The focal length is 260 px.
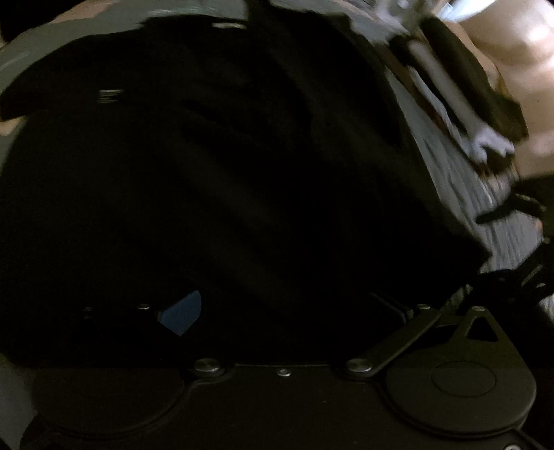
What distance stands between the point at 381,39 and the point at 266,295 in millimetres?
886

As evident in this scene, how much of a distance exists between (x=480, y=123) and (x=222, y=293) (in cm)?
51.6

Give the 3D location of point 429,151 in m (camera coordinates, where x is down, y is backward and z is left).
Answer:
(-0.137, -0.397, -0.265)

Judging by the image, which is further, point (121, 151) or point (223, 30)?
point (223, 30)

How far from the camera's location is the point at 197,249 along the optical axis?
0.705ft

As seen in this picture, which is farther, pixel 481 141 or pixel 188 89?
pixel 481 141

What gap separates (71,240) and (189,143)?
16.1 centimetres

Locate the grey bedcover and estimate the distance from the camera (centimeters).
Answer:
(467, 187), 39.1 centimeters

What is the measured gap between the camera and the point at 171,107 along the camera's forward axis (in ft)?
0.886

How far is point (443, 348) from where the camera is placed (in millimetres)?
59

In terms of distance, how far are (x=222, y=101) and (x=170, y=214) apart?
16.8 cm

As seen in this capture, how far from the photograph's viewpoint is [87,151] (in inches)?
8.68

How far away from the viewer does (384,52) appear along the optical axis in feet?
1.678

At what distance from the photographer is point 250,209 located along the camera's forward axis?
0.802 ft

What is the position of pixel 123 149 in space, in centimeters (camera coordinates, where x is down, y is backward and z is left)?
(-8.5, -23.2, 17.2)

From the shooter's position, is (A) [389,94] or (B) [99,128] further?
(A) [389,94]

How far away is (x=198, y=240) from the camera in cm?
21.8

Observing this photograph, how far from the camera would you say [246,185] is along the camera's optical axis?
254mm

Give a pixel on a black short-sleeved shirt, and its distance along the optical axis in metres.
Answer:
(242, 156), 0.268 metres

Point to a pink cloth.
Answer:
(512, 52)
